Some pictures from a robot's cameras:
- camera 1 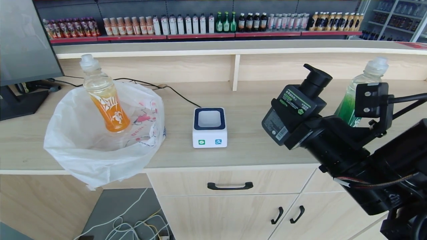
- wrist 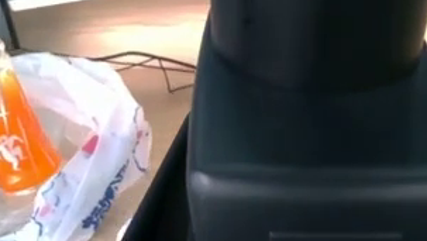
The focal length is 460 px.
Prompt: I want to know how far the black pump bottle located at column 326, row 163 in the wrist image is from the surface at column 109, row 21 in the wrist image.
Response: 86.5 centimeters.

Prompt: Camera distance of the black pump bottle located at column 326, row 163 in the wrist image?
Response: 5.5 centimeters.

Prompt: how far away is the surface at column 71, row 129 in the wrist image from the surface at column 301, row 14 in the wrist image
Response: 54.5 centimeters.

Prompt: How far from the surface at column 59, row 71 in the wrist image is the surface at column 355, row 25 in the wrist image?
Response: 54.7 centimeters.

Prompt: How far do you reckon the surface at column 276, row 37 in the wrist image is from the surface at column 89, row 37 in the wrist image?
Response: 91.2 centimeters.

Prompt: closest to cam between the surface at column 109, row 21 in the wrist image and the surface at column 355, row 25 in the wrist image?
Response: The surface at column 355, row 25 in the wrist image.

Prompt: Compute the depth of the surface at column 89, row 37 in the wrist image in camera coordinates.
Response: 92.8 centimeters.

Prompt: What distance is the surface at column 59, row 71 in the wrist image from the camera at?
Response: 56.7 centimeters.

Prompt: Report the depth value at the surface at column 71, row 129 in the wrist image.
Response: 57.3 centimeters.

